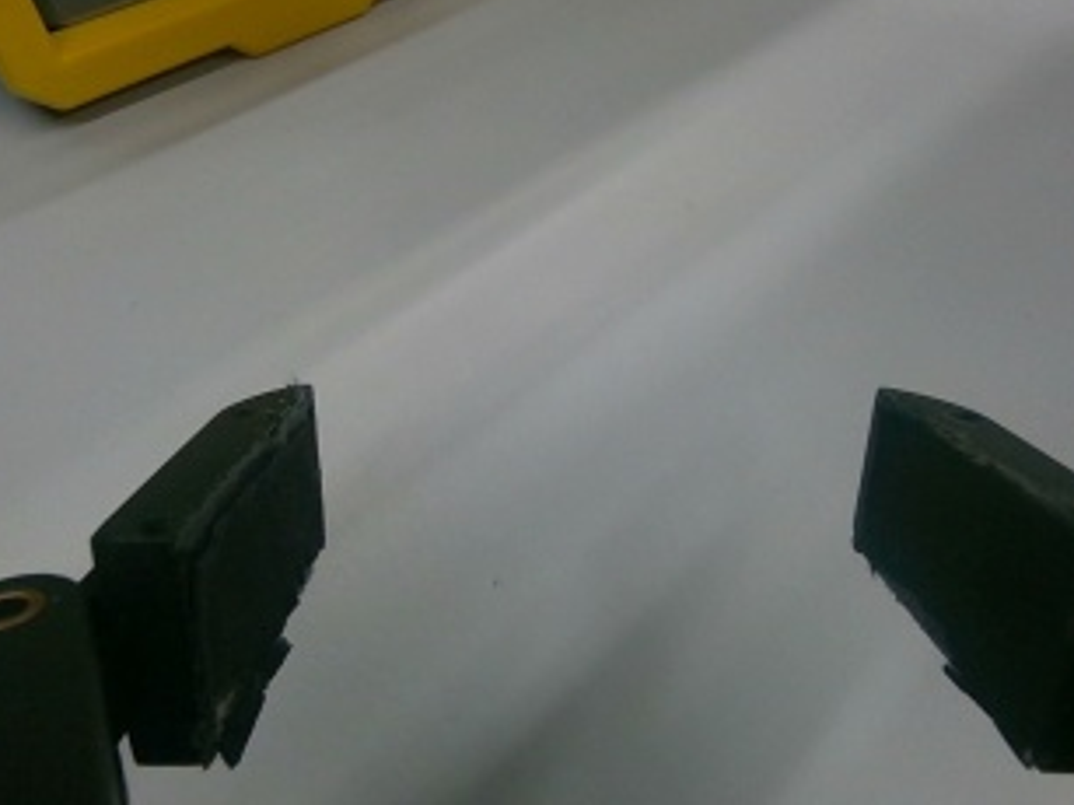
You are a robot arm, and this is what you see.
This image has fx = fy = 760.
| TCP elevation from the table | 69 mm. |
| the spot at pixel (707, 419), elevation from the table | 0 mm. |
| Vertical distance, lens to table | 166 mm. |
